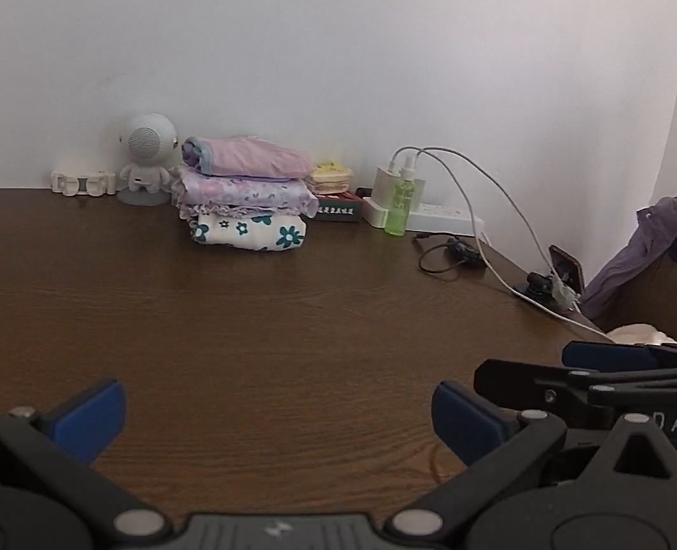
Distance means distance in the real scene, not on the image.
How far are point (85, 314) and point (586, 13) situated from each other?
3.613ft

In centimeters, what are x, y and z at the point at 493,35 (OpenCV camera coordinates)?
(30.9, -45.1, 79.1)

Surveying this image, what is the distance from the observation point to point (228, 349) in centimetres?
37.7

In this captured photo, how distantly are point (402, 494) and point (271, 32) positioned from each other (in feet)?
2.171

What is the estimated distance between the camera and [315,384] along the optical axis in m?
0.361

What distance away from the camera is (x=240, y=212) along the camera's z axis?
0.548 metres

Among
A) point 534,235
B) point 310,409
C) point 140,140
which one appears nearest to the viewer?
point 310,409

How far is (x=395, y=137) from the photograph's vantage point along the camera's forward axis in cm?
82.1

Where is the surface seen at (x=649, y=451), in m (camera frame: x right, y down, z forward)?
(0.064, 0.035, 0.076)

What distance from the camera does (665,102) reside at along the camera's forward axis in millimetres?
1044

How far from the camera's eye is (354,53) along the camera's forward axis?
72.5cm

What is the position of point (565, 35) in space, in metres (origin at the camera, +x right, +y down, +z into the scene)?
(0.507, -0.506, 0.843)

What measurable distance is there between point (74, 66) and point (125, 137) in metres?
0.151

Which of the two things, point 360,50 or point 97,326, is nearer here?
point 97,326

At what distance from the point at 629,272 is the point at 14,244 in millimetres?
1082

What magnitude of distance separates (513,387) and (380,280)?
1.339 ft

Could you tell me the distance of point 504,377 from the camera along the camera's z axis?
158mm

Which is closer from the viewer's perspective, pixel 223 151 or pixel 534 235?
pixel 223 151

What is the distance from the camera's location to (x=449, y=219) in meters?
0.781

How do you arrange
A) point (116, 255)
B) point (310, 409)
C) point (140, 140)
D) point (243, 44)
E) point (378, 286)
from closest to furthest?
point (310, 409) → point (116, 255) → point (378, 286) → point (140, 140) → point (243, 44)

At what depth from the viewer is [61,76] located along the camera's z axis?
1.895 ft

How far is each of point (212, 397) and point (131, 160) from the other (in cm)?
45.0

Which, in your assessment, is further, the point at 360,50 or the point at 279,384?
the point at 360,50
